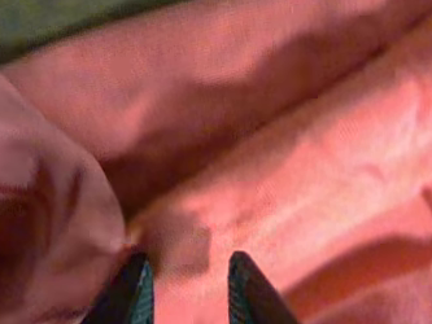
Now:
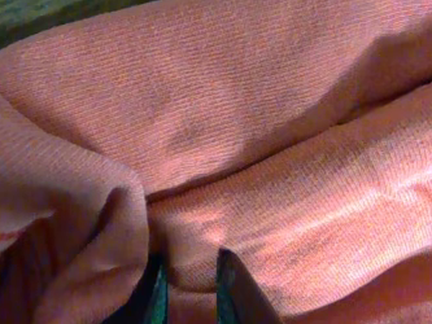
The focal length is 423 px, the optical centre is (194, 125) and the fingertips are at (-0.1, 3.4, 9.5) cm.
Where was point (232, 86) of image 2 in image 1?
[188, 78]
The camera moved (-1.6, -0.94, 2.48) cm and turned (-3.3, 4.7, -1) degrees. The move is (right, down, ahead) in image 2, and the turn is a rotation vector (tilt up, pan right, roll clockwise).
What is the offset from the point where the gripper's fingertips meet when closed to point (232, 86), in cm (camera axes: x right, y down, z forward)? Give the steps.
Same point in image 1: (188, 78)
Lens distortion: small
With the camera's turn undone = (188, 78) rotated by (3.3, -4.7, 1) degrees = (154, 52)
Parallax in x = 154 - 232 = -78 px
Pixels from centre = 154 - 194 = -40 px
Depth = (focal length * move right - pixels from centre * move ahead) / parallax = (423 * (-1.6) - (-40) * 2.48) / (-78) = (-676.8 - (-99.2)) / (-78) = -577.6 / (-78) = 7.4 cm
Right of the camera = (x - centre x) * depth / focal length = (232 - 194) * 7.4 / 423 = 0.7 cm
Down from the camera = (y - centre y) * depth / focal length = (86 - 125) * 7.4 / 423 = -0.7 cm
From the fingertips = (right, down, depth) - fingertips = (0.7, -0.7, 7.4) - (-0.1, 3.4, 9.5) = (0.8, -4.1, -2.1) cm
Would closing now pinch that exact spot? no
